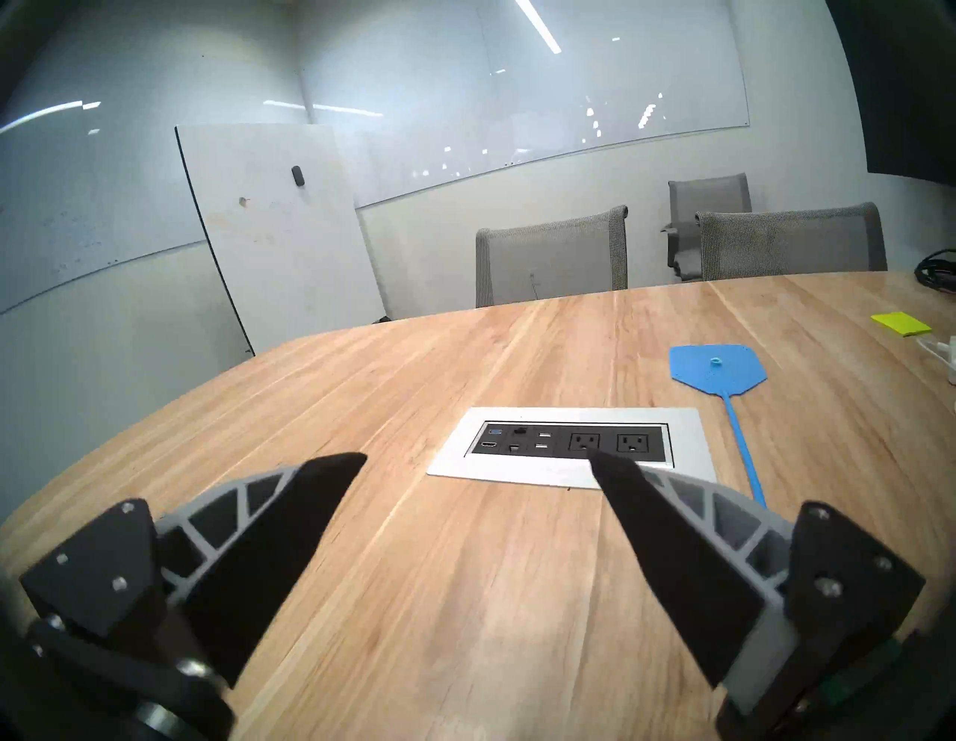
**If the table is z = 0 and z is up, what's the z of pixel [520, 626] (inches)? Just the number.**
0.0

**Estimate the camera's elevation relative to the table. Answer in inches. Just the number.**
8.5

